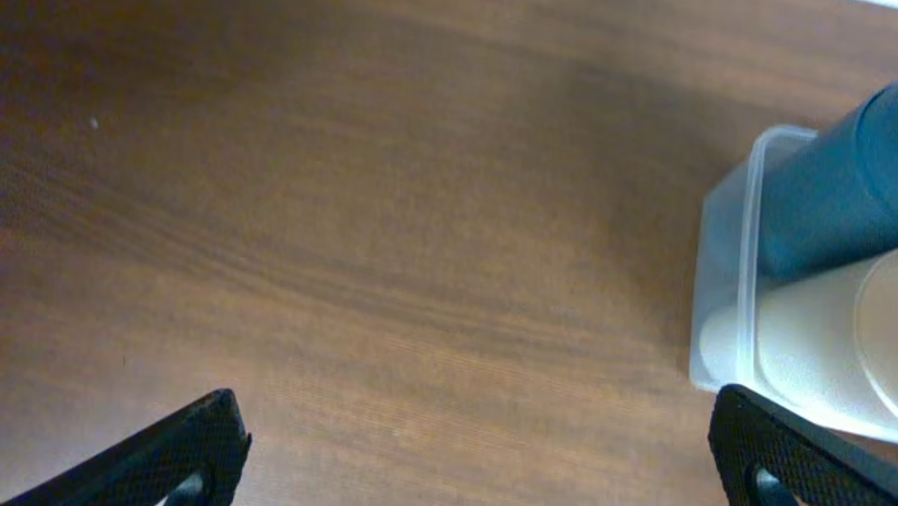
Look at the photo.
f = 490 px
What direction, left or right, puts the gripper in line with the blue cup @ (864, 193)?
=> Going by the photo, right.
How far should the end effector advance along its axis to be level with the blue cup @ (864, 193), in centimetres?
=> 15.7cm more.
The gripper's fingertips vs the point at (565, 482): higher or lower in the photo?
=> The gripper's fingertips are higher in the photo.
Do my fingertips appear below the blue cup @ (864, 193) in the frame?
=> Yes.
